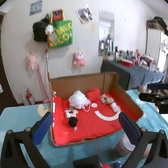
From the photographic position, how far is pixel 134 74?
76.5cm

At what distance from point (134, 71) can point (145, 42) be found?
4.346 ft

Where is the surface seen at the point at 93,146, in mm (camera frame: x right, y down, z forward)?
(34, 213, 212)

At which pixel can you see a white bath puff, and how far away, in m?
[78,99], 0.347 m

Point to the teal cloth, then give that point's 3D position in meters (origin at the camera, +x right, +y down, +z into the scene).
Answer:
(21, 116), at (-0.345, 0.167, 0.301)

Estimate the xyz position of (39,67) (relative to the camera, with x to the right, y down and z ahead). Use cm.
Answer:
(-70.5, -26.9, 110.9)

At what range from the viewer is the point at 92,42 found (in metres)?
1.14

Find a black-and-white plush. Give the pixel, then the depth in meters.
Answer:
(70,111), 0.341 meters

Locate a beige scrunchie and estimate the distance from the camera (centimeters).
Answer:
[106, 99], 42.3 centimeters

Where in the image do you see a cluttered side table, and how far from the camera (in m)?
[137, 72], 0.806 m

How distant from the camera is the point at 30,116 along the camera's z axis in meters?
0.32

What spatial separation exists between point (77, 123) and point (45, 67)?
1.11 metres

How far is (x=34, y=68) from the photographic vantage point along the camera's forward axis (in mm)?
1093

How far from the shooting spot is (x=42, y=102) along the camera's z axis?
4.651 feet

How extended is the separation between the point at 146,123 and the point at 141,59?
121.3 centimetres

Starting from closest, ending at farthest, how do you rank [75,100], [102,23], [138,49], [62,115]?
[62,115], [75,100], [102,23], [138,49]

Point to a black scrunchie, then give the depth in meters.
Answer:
(73, 121), 0.271 meters

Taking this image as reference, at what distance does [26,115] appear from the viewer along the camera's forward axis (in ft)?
1.03

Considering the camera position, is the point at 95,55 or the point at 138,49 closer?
the point at 95,55

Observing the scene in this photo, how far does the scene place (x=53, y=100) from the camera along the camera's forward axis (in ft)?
1.10

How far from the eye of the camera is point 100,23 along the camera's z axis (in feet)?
3.27

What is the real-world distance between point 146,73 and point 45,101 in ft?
5.69

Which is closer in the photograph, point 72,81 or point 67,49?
point 72,81
